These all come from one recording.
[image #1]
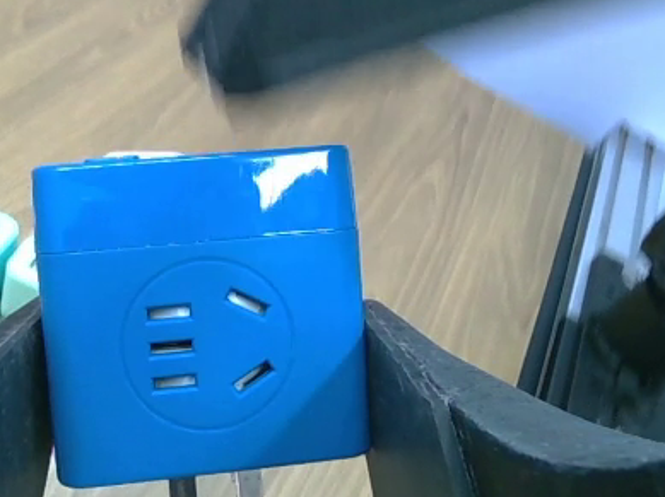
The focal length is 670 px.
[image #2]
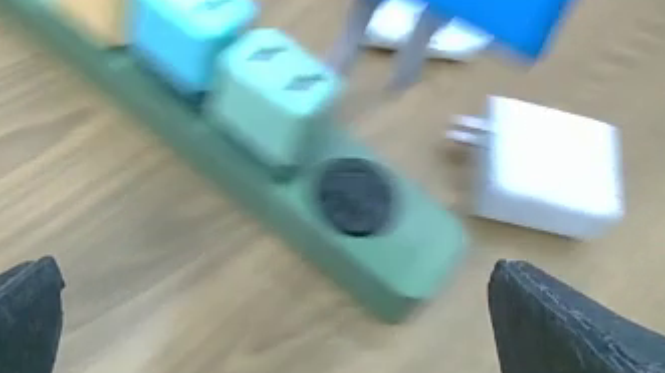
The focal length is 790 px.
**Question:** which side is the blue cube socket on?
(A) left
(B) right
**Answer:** (A)

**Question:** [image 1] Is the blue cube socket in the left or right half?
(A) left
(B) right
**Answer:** (A)

